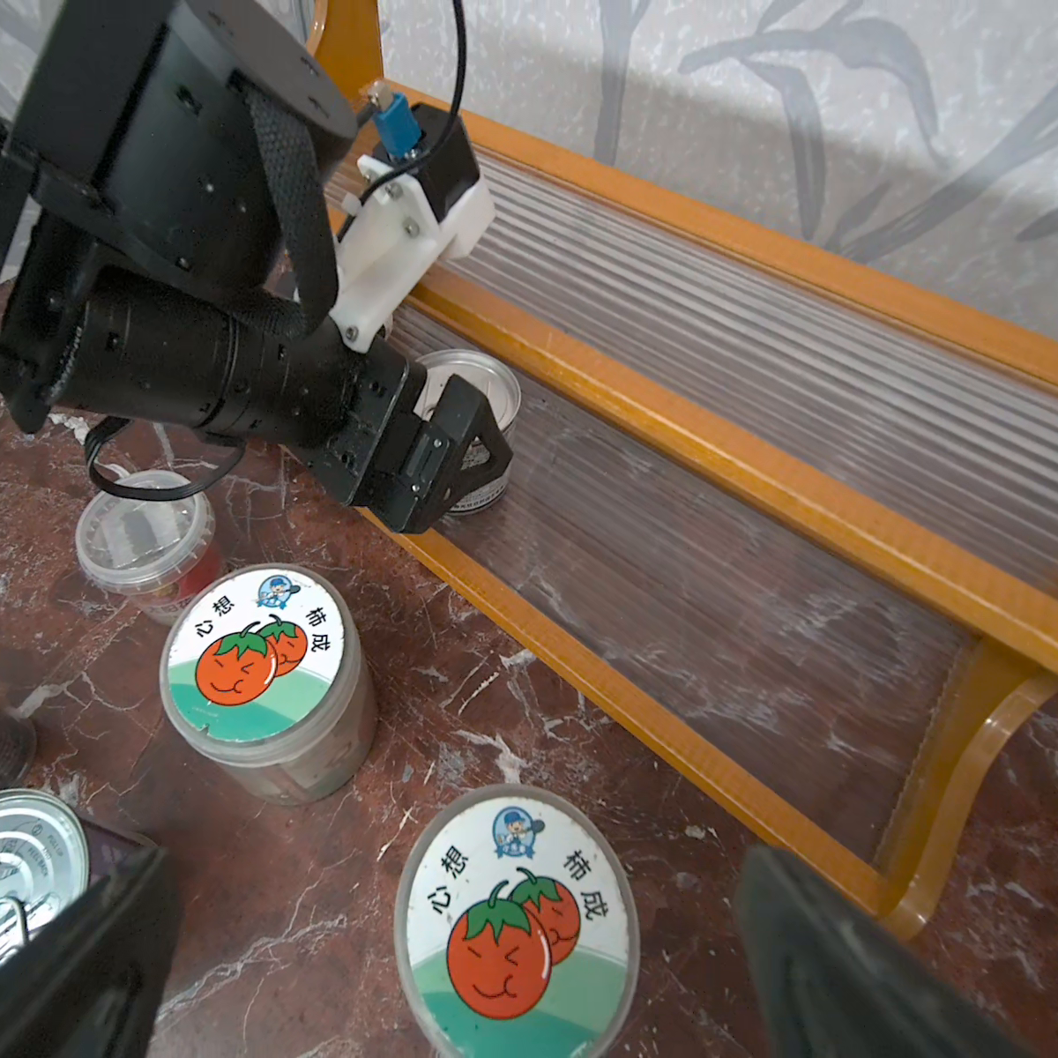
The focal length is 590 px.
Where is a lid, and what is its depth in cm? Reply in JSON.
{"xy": [513, 912], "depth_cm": 20.4}
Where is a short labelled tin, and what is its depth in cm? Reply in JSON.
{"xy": [8, 861], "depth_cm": 22.0}
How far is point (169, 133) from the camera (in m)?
0.15
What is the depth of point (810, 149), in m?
0.47
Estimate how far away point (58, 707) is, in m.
0.33
